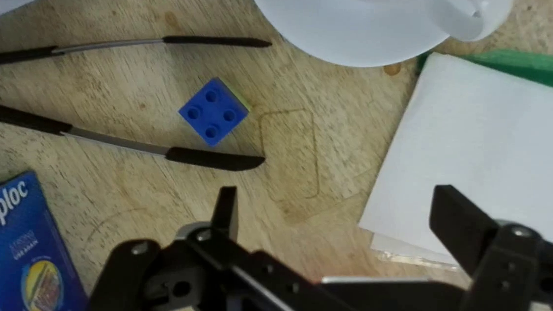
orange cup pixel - No orange cup in view.
wooden table visible - Yes.
blue box visible - Yes.
